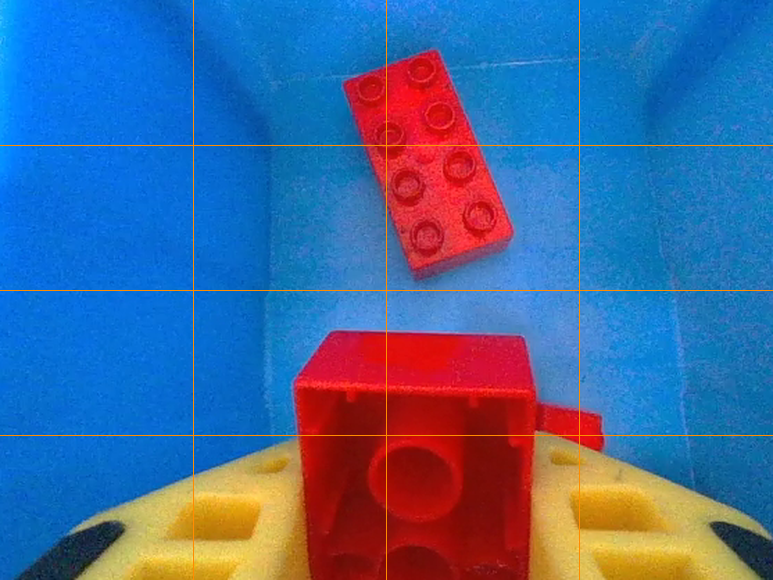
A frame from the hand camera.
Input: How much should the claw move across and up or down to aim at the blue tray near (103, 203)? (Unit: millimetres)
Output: left 55, then up 40
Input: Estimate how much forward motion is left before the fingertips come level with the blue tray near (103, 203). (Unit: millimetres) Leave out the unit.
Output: 20
